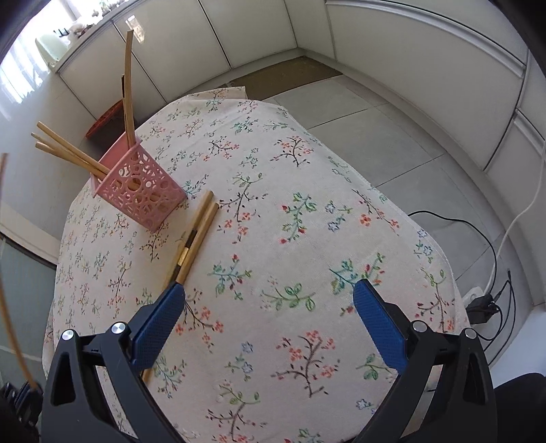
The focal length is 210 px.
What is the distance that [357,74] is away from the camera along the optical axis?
2.083 feet

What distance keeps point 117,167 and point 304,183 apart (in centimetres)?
18.6

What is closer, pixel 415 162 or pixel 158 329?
pixel 158 329

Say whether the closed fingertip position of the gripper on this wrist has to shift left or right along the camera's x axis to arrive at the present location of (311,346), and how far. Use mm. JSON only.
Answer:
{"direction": "right", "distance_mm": 31}

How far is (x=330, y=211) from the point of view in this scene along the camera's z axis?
0.597 feet

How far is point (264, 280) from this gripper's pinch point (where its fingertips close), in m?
0.044

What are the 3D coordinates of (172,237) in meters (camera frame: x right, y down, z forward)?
(-0.110, 0.014, 0.222)

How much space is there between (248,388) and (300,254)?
0.124 m

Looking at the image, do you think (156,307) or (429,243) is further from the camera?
(429,243)

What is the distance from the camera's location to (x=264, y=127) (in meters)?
0.262

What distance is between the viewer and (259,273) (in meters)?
0.176

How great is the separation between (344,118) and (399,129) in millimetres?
187

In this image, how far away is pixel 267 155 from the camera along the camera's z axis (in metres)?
0.237

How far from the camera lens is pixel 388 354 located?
6.4cm

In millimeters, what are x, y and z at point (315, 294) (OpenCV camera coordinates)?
(36, 54, 155)

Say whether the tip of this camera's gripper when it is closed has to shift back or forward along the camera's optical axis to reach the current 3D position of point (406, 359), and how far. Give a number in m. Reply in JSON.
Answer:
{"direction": "back", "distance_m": 0.077}

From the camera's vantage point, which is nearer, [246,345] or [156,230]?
[246,345]

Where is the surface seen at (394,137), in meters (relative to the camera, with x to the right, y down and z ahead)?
(0.376, -0.266, 0.511)

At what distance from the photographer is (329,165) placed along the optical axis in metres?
0.210

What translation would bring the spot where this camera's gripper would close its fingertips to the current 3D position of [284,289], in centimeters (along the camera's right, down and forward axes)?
(1.1, 1.5, 3.5)

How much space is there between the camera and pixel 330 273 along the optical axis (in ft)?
0.521

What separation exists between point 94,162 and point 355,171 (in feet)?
1.017

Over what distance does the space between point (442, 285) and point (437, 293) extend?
1.1cm

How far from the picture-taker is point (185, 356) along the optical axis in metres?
0.157

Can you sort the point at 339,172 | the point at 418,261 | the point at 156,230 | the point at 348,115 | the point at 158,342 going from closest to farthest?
the point at 158,342 < the point at 418,261 < the point at 339,172 < the point at 156,230 < the point at 348,115

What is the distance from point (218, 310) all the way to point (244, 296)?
0.088ft

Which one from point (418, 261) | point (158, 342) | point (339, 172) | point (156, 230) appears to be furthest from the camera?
point (156, 230)
